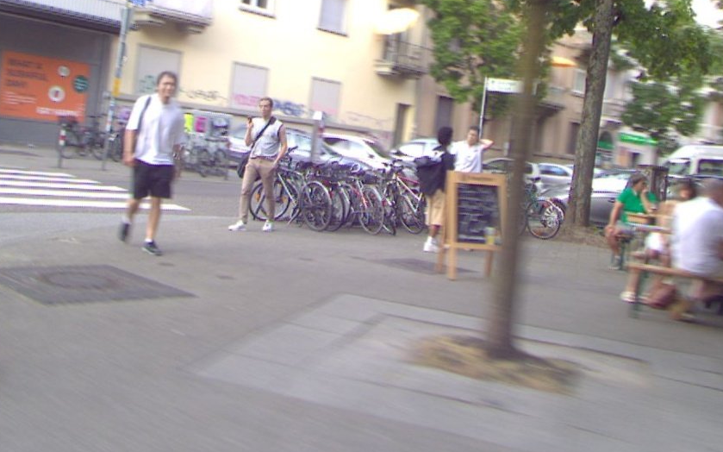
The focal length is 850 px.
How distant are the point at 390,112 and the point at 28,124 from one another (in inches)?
648

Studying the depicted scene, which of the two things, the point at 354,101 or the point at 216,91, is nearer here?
the point at 216,91

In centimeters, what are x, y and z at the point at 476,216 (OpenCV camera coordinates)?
(121, -11, 921)

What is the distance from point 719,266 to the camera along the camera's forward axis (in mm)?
7856

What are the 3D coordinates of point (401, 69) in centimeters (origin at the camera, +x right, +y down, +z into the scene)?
(160, -619, 3461)

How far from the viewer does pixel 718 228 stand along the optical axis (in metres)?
7.77

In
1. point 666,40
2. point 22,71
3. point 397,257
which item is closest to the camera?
point 397,257

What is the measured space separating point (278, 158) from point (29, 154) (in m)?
11.3

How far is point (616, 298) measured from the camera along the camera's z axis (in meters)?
9.22

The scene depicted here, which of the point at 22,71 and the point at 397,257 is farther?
the point at 22,71

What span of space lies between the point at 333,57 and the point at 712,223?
26.2 m

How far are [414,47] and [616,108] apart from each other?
18.4 m

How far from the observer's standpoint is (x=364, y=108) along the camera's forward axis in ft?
114

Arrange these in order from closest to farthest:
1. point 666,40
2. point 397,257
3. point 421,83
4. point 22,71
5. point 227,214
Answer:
point 397,257, point 227,214, point 666,40, point 22,71, point 421,83

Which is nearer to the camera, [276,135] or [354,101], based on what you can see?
[276,135]

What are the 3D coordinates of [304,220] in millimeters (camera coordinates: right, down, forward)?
(-884, -95, 12949)

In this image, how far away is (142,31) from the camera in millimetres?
26134

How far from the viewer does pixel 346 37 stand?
33145 millimetres

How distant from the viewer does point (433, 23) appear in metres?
32.2

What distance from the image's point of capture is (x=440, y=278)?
928 cm

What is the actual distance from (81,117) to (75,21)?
336cm

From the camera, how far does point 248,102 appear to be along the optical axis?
29854 millimetres

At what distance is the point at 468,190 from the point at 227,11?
21.2 metres
